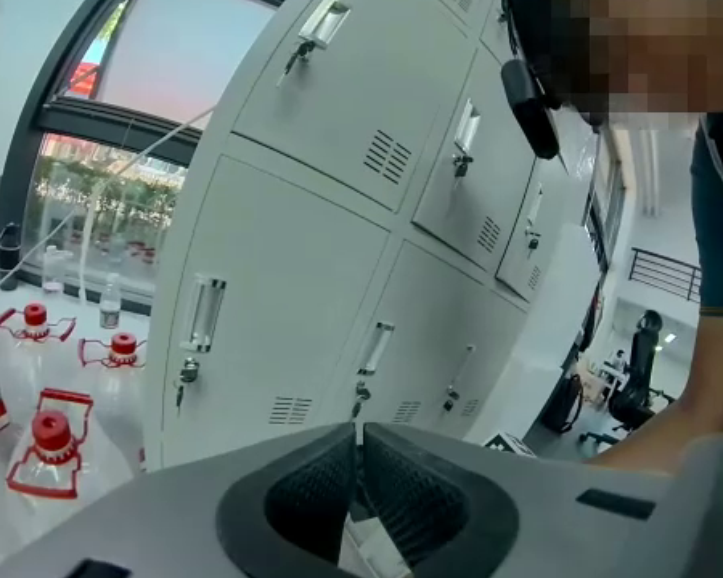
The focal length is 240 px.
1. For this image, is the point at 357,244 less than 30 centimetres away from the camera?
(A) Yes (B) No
B
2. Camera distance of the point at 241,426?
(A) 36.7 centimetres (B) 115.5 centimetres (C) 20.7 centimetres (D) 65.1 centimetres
A
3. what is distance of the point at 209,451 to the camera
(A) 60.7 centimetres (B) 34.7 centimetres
B
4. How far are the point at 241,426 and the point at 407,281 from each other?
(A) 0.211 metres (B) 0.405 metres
B
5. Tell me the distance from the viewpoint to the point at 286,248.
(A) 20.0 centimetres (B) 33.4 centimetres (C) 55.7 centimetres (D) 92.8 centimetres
B
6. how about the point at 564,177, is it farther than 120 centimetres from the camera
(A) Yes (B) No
B
